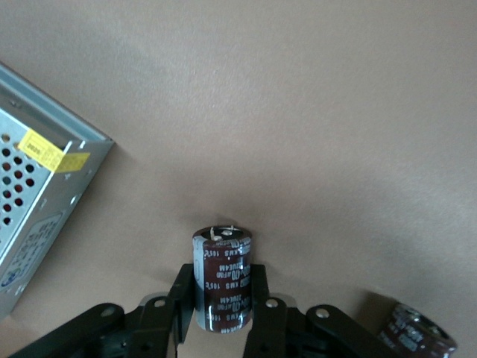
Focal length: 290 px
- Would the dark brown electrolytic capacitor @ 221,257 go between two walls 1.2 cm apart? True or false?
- false
